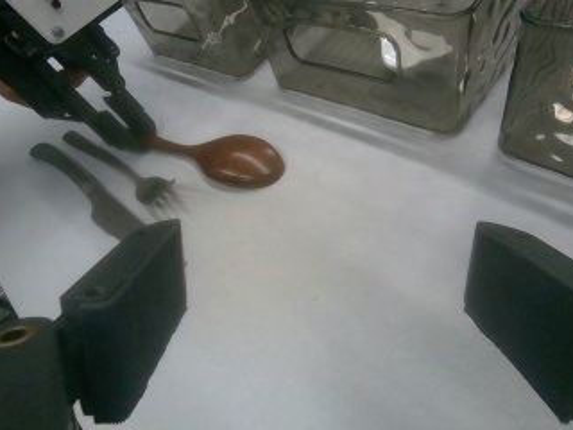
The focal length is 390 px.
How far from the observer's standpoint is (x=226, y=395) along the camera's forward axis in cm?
18.0

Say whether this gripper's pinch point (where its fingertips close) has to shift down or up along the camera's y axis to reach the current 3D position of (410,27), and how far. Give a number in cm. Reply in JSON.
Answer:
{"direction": "up", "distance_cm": 10.0}

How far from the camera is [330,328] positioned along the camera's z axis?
185mm

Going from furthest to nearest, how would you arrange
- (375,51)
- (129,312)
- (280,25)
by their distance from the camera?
(280,25) > (375,51) > (129,312)

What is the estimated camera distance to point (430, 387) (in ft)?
0.521

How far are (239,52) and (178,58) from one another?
94mm

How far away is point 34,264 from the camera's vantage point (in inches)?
10.62

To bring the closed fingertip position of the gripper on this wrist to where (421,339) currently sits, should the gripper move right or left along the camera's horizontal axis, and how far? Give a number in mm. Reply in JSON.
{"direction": "right", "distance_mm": 50}

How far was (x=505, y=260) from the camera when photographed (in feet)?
0.273

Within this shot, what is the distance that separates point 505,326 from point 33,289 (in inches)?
10.91

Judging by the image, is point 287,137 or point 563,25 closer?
point 563,25

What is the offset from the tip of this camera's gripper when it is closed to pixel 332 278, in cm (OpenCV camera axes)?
(1.4, 2.4, 8.8)

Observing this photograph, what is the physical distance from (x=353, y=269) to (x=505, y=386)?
0.266 feet

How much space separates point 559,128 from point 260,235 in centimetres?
15.8

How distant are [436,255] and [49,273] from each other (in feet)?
0.802

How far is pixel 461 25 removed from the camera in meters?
0.178

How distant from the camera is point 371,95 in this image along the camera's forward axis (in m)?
0.246

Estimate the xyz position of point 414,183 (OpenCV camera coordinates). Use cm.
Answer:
(7.2, -1.8, 21.9)

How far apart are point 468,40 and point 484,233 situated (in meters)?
0.136

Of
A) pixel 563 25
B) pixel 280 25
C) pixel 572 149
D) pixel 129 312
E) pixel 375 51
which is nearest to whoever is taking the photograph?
pixel 129 312

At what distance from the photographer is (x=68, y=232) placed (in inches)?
10.99

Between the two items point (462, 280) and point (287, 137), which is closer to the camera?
point (462, 280)

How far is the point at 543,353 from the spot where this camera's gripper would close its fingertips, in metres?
0.058

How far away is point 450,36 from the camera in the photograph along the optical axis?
18.3 cm

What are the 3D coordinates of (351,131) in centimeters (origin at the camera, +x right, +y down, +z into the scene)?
(4.3, -5.5, 25.7)

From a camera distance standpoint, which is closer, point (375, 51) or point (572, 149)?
point (572, 149)

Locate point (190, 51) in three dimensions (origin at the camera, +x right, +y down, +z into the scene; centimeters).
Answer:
(-8.6, -14.7, 34.8)
